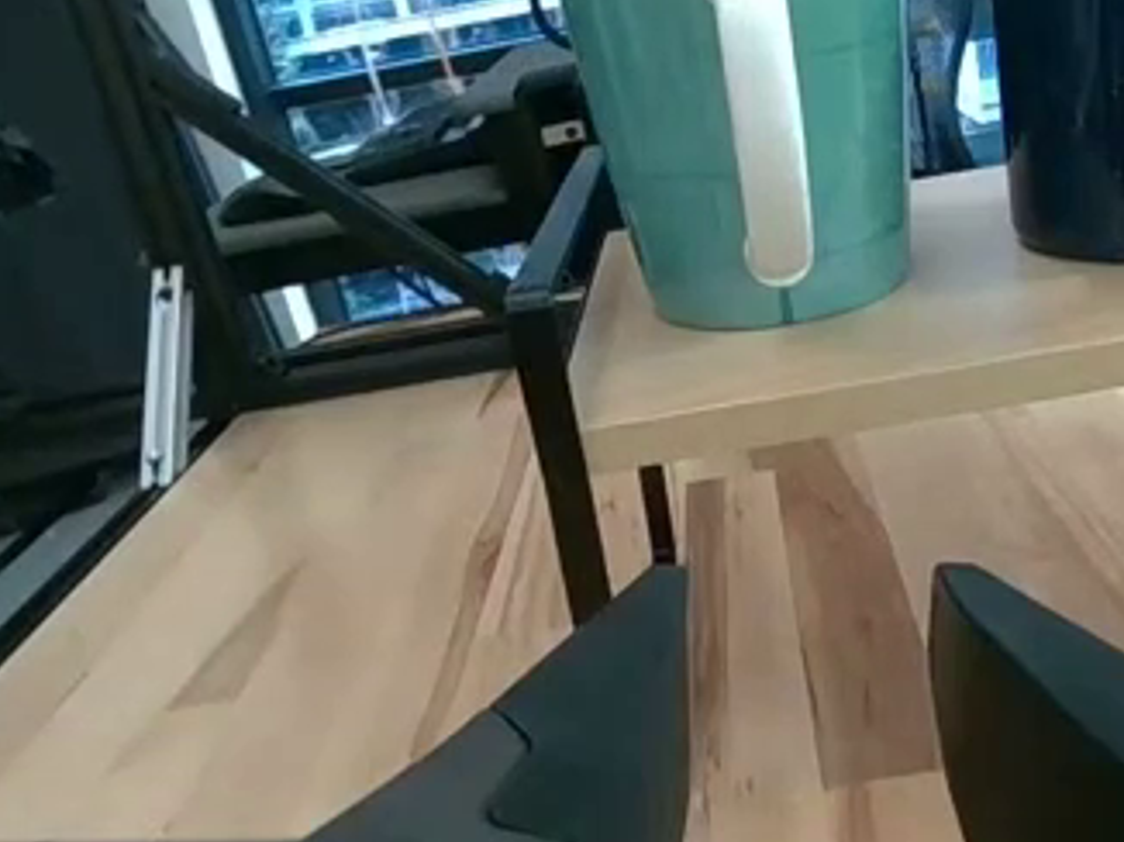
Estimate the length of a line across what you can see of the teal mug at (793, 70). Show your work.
Physical size ≈ 8.0 cm
Endpoints: (592, 104), (902, 52)
Size in pixels = sqrt((902 - 592)^2 + (104 - 52)^2) = 314 px
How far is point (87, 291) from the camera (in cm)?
86.6
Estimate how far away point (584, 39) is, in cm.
28.2
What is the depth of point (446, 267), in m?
0.747
